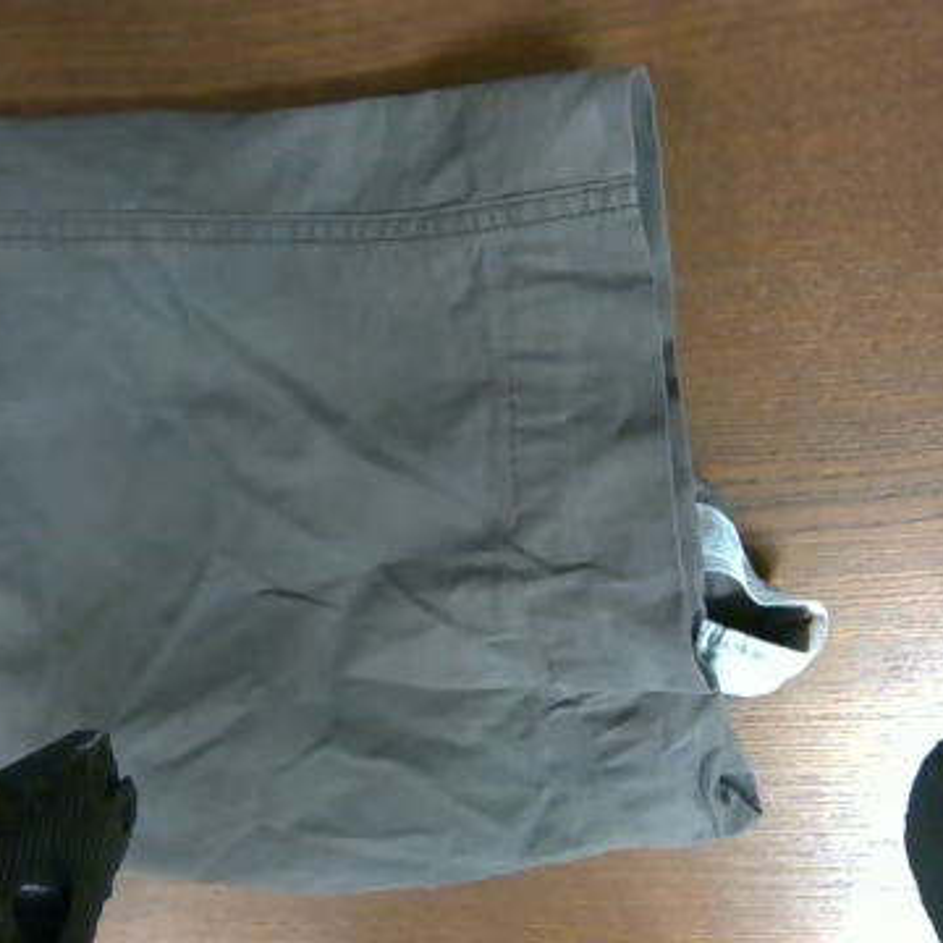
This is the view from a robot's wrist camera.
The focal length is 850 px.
Right now, the grey cloth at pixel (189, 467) is eleven inches from the gripper tips.
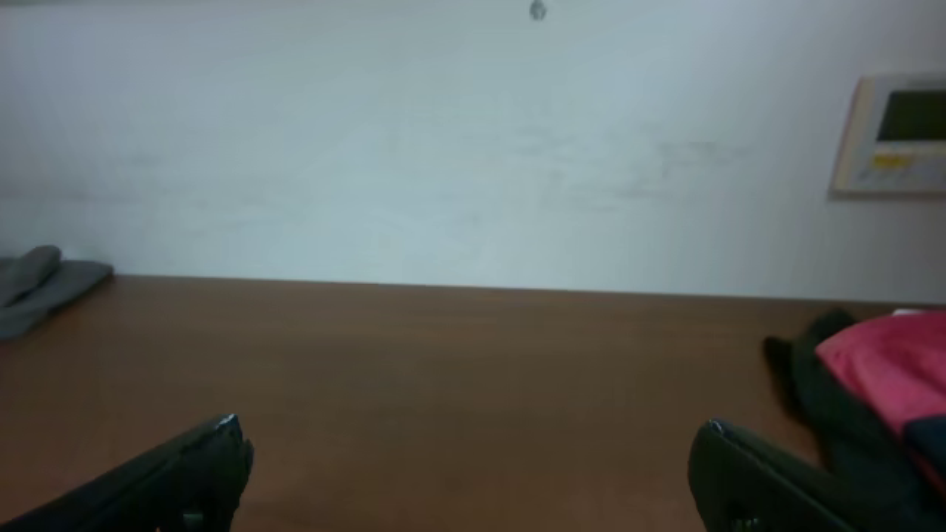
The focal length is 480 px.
Right now, the dark garment at pixel (865, 457) is fifteen inches from the gripper tips.
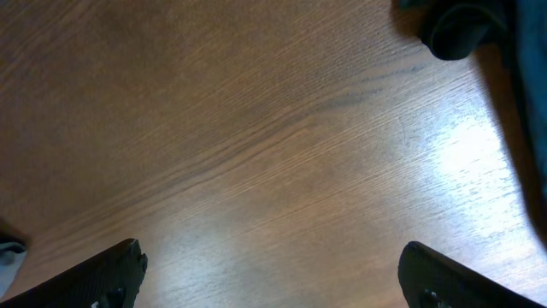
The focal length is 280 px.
Right now, the grey cloth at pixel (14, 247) is sixteen inches from the gripper tips.
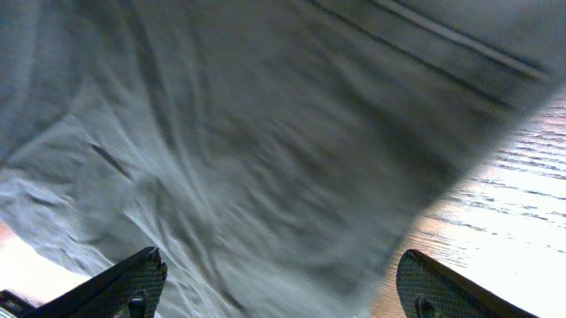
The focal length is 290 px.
Right now, the grey cloth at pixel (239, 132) is three inches from the gripper tips.
